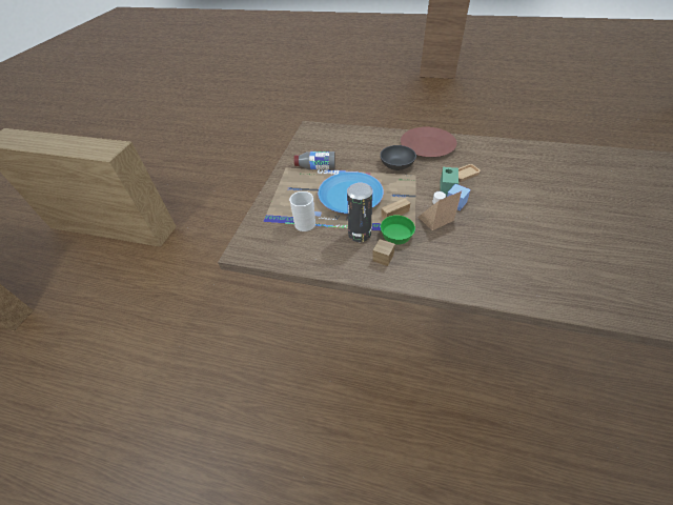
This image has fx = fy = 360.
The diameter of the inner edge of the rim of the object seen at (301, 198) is 49 mm.
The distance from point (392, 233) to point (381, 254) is 98 mm.
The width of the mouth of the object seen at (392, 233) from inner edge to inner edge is 76 mm.
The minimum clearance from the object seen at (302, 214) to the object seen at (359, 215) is 84 mm.
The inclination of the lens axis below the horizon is 48 degrees.
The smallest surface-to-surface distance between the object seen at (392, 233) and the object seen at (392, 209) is 9 mm.
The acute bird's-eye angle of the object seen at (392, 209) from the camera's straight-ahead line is 63 degrees.
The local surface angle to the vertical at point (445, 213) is 0 degrees.
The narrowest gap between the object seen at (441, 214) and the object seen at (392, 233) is 39 mm.
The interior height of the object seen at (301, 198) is 72 mm.
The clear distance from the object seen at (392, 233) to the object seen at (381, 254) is 21 mm.
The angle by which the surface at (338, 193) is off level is 0 degrees.
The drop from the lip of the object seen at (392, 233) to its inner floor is 22 mm.
